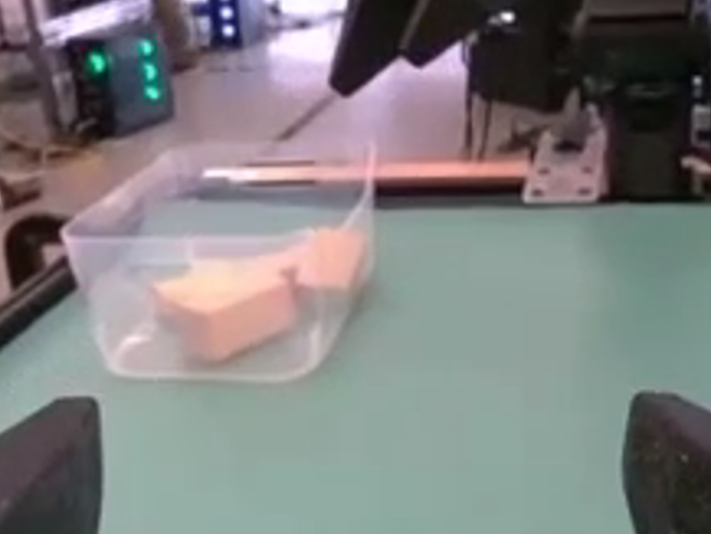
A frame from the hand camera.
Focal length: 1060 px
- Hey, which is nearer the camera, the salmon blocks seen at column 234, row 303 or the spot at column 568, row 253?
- the salmon blocks seen at column 234, row 303
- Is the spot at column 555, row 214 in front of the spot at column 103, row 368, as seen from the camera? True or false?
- false
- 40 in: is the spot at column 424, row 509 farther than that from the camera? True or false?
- false
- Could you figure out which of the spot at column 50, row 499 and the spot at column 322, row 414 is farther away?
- the spot at column 322, row 414
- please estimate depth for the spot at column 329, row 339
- 22.4 in
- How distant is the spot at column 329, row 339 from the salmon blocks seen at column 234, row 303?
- 2.5 in
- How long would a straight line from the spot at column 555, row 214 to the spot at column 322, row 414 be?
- 11.9 in
